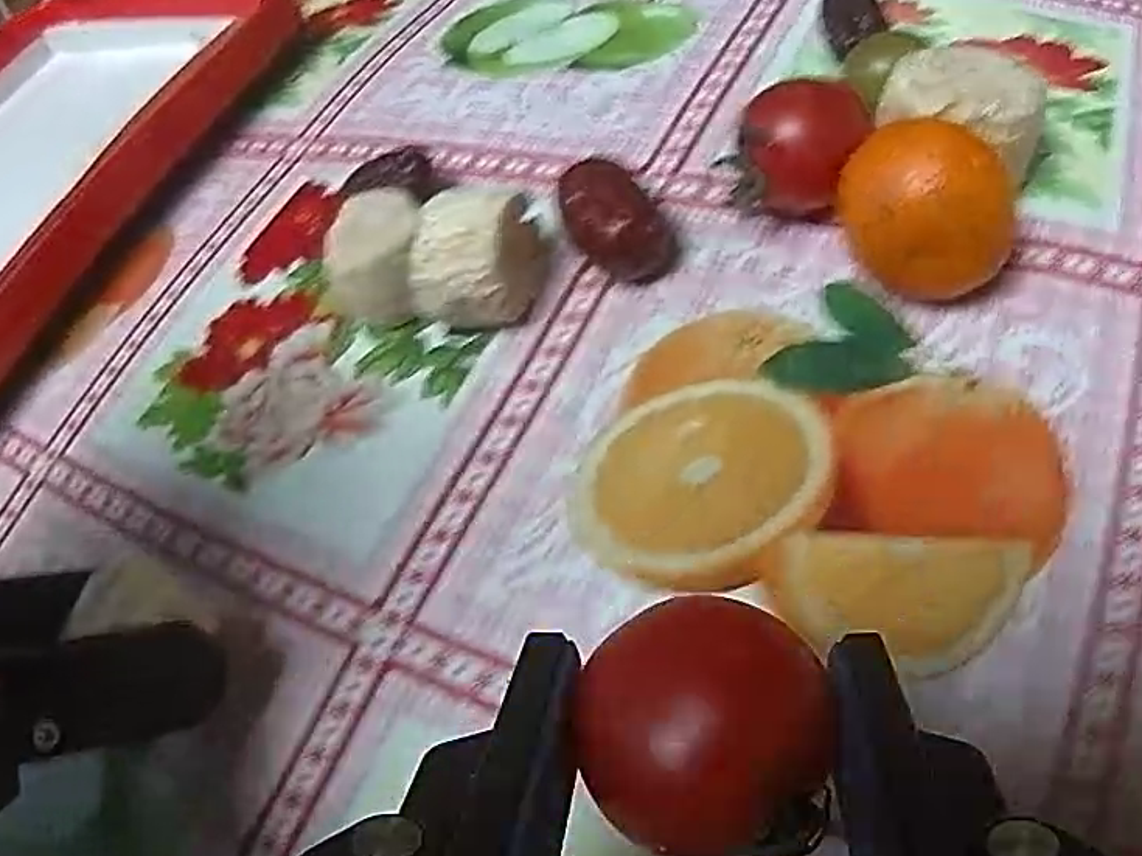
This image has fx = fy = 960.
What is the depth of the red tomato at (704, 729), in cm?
10.8
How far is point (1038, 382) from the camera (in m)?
0.177
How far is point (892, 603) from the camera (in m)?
0.155
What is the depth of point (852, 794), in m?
0.095
